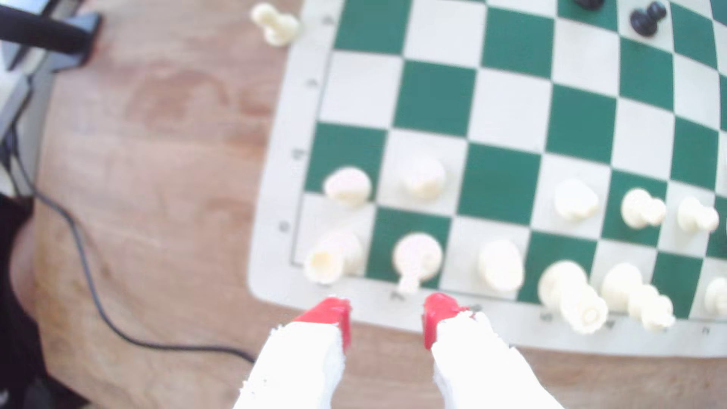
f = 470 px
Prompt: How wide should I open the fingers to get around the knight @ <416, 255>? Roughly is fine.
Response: About 0.02 m, judging by the image.

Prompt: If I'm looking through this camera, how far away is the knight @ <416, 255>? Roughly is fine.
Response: The camera is 0.21 m from the knight @ <416, 255>.

